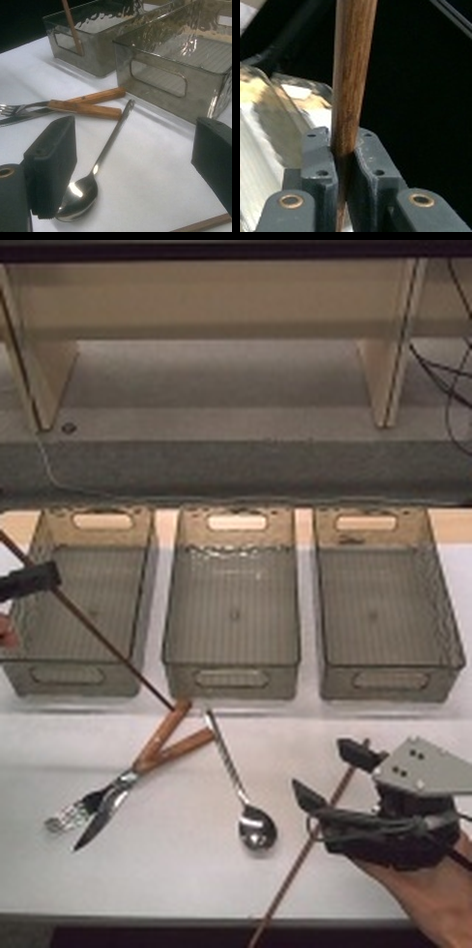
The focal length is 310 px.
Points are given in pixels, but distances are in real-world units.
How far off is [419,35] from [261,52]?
77.8 cm

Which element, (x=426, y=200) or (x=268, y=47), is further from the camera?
(x=268, y=47)

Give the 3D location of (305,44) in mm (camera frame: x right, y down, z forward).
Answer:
(-258, -360, 1525)

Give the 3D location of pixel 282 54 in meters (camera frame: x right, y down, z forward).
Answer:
(-0.369, -0.311, 1.506)

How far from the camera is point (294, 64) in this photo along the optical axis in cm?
157.0

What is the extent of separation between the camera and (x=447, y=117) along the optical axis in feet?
4.161

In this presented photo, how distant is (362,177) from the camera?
82 mm

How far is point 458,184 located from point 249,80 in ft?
3.387

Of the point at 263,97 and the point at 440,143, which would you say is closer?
the point at 263,97

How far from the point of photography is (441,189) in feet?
4.192

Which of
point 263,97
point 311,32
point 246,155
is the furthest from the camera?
point 311,32

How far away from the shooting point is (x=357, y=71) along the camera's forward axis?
0.077 m

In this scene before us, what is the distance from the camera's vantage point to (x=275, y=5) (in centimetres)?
145.5

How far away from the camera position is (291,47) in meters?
1.497

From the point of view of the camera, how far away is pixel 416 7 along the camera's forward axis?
4.289 ft

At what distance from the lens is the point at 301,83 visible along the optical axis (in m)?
0.540

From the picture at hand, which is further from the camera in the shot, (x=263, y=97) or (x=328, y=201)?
(x=263, y=97)

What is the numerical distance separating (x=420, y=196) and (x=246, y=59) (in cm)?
165.2

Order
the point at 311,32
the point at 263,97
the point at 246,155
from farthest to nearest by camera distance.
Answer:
the point at 311,32 → the point at 263,97 → the point at 246,155

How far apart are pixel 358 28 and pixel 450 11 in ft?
4.220

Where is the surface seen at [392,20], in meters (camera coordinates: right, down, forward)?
(0.148, -0.406, 1.350)

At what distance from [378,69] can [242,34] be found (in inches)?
29.52

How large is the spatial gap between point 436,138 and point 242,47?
1.073m
